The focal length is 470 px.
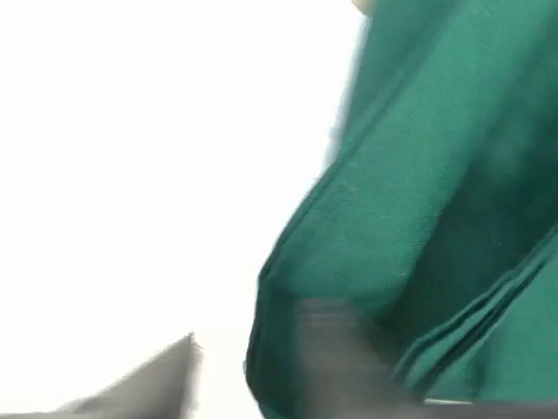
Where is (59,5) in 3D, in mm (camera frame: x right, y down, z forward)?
(-133, -124, 289)

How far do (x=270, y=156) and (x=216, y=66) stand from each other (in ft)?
0.208

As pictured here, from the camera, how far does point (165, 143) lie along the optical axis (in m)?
0.292

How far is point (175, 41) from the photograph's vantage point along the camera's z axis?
0.943 feet

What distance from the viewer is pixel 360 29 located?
28.2 centimetres

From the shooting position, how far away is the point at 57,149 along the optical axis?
0.966ft

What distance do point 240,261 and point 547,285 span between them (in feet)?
0.601

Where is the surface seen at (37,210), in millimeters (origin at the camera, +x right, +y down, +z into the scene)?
(-152, 1, 297)

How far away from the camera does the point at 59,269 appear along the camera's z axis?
0.299 meters

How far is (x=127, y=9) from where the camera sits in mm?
288

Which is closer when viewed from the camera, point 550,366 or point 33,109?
point 550,366

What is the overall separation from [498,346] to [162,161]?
230 mm

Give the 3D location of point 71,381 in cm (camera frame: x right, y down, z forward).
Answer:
(-13.6, 11.3, 30.4)

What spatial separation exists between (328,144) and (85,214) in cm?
15.8

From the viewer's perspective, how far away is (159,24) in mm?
287

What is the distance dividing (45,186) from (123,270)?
72mm

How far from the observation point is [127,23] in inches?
11.34

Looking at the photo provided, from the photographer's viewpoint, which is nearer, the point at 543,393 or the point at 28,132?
the point at 543,393

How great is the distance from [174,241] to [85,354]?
3.77 inches

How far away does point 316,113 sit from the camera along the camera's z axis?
11.30 inches

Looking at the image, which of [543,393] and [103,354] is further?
[103,354]
